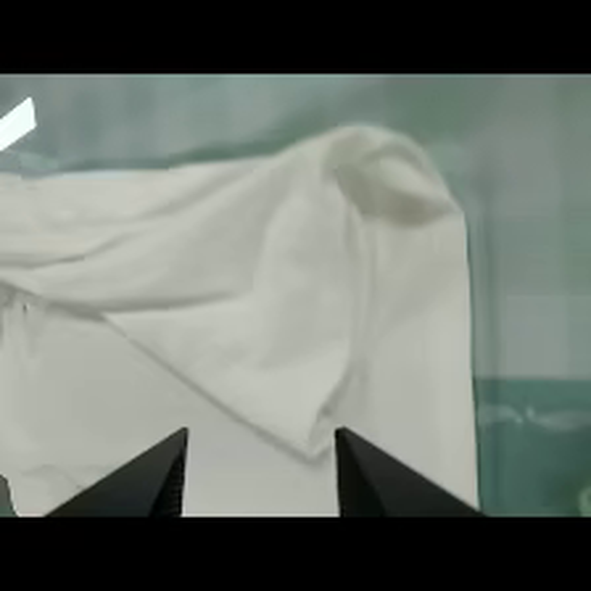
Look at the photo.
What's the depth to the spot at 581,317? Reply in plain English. 24.9 cm from the camera.
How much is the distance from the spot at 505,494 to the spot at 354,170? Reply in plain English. roughly 17.8 cm
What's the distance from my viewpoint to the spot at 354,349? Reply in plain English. I'd estimate 33.9 cm.
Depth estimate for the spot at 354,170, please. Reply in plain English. The spot at 354,170 sits about 32.1 cm away.
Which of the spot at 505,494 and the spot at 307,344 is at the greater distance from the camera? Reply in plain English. Probably the spot at 307,344.
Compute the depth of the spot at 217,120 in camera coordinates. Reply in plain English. Somewhere near 39.0 cm.
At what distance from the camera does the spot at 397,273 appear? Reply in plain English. That's 31.1 cm.
